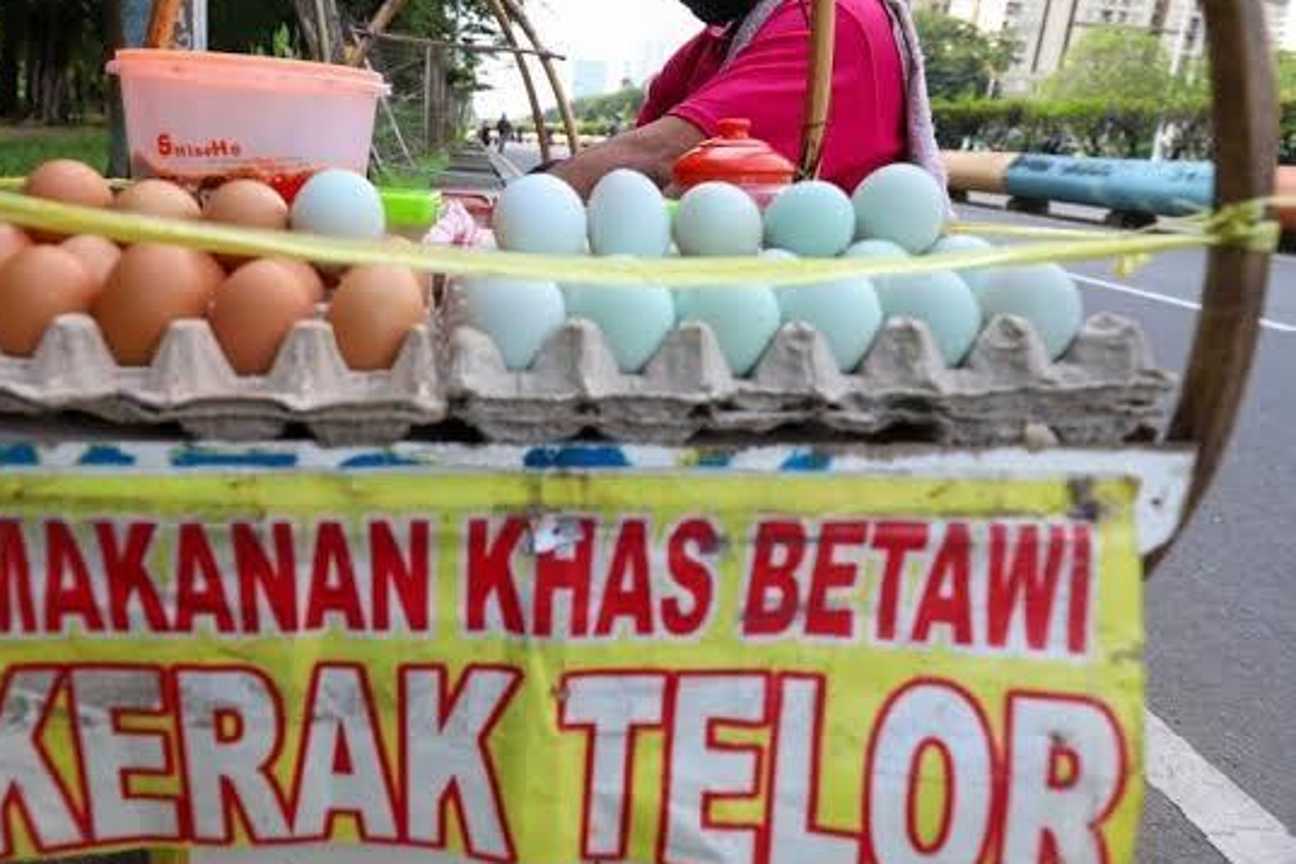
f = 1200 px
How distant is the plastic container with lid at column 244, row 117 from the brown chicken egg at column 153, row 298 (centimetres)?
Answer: The distance is about 30.0 centimetres.
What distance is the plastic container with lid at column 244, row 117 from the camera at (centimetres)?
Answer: It's 77.2 centimetres away.
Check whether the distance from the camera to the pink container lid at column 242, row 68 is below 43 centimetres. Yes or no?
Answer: no
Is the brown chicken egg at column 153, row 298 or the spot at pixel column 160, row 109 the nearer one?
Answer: The brown chicken egg at column 153, row 298 is nearer.
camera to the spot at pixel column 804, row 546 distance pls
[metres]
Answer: It's about 0.494 metres away.
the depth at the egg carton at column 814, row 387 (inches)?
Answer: Estimated at 19.1 inches.
